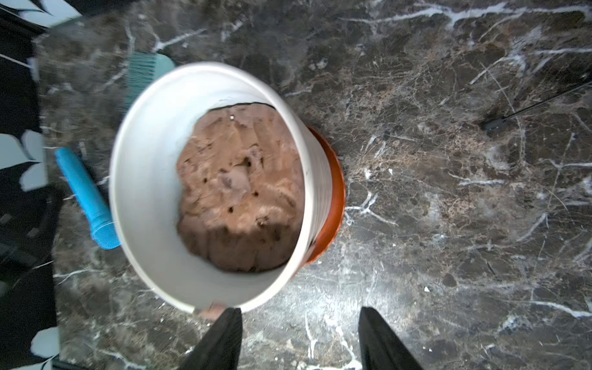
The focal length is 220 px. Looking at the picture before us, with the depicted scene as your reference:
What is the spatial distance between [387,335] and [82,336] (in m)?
0.718

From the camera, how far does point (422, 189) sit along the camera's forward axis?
0.292 meters

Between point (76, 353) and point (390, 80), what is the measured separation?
83.0 centimetres

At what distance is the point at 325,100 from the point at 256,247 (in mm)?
219

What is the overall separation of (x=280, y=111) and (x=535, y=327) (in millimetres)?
384

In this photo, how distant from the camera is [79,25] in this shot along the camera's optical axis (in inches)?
18.42

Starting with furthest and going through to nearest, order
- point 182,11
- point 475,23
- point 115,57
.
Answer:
1. point 115,57
2. point 182,11
3. point 475,23

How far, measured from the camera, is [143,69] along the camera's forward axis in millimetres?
409

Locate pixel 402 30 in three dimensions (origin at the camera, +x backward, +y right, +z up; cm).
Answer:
(-29.7, 14.3, 19.2)

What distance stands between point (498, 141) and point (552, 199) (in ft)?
0.277

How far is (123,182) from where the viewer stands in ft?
0.720

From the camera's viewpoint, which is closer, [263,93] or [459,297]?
[263,93]

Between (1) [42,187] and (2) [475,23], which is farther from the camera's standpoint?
(1) [42,187]

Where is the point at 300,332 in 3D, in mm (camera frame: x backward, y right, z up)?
(-342, 8, -222)

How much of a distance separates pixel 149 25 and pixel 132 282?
0.468m

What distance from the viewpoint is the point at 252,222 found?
0.776 feet

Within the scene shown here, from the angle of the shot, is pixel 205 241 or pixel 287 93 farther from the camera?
pixel 287 93

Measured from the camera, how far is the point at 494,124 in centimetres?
26.7

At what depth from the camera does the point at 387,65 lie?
30.2 centimetres

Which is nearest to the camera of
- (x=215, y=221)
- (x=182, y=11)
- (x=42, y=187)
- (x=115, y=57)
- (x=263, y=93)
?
(x=263, y=93)

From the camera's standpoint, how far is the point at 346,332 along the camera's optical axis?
322 millimetres

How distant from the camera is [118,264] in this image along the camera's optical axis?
0.451m

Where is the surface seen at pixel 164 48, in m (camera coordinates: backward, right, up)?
(-0.407, -0.242, 0.232)
